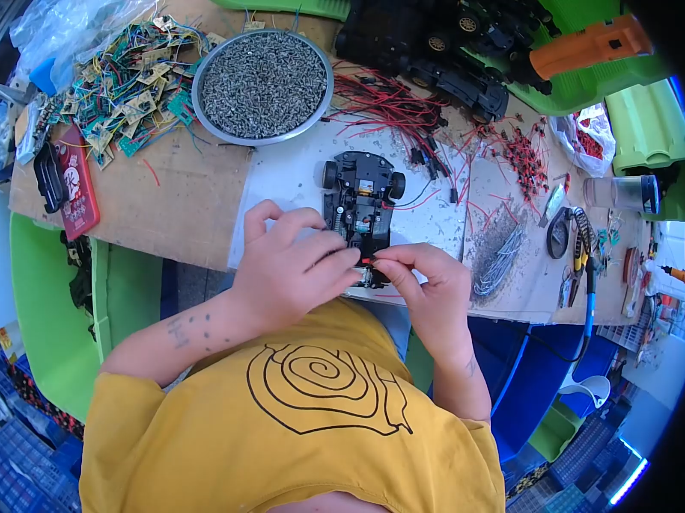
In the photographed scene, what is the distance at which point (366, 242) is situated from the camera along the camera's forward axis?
285mm

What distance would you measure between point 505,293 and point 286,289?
0.336 meters

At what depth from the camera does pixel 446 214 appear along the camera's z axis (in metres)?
0.314

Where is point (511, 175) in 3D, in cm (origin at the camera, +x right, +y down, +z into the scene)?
(26.2, -11.7, 32.4)

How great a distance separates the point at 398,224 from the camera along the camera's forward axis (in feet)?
0.998

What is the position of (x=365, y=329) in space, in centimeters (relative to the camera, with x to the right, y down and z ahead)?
(3.3, 10.2, 36.2)

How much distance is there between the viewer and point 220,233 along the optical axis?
270mm

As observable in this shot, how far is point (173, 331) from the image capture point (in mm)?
213

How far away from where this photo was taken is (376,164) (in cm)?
26.6

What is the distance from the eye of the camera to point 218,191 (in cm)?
26.3

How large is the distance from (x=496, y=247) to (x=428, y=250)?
0.189 meters

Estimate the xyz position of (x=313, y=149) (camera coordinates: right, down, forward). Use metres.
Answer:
(-0.030, -0.119, 0.275)

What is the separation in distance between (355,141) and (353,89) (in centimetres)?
6.7

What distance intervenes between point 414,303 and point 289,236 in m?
0.125

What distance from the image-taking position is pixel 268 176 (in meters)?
0.270

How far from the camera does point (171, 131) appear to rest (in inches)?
9.25
